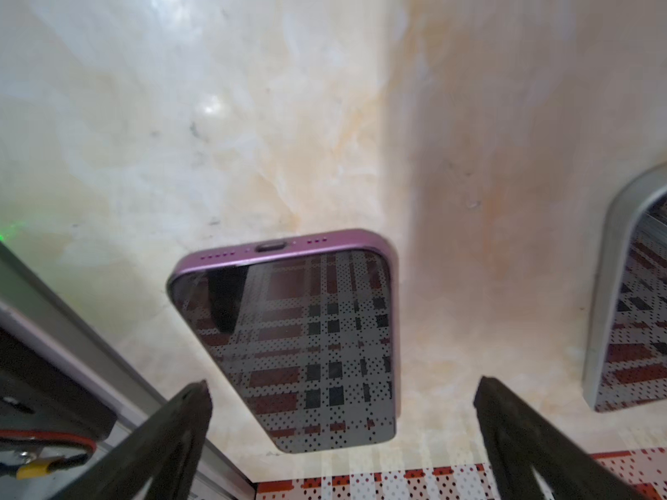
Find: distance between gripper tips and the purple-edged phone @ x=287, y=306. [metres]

0.04

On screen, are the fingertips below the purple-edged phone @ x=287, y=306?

yes

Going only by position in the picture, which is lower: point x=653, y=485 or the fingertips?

point x=653, y=485

